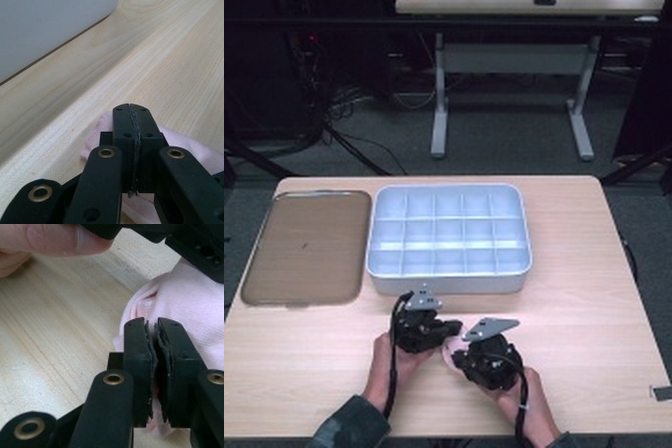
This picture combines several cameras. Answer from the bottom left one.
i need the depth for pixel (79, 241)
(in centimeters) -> Around 9 centimeters.
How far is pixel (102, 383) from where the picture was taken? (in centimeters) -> Around 7 centimeters.
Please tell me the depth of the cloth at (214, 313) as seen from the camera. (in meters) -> Around 0.09 meters.
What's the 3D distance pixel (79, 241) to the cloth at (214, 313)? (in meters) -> Around 0.05 meters.
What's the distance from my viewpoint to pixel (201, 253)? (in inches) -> Around 4 inches.
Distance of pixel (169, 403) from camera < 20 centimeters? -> Yes.
